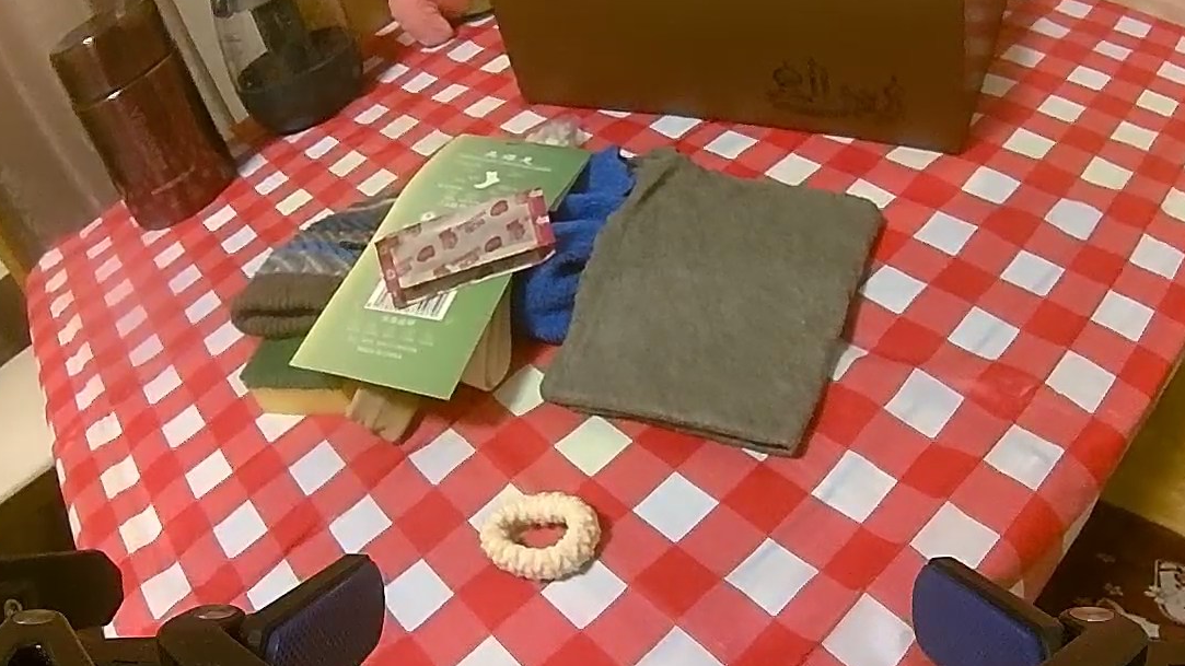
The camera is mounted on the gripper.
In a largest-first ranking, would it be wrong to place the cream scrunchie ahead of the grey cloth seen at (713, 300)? Yes
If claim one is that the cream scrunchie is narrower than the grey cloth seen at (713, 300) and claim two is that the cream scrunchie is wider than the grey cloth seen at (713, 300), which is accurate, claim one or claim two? Claim one
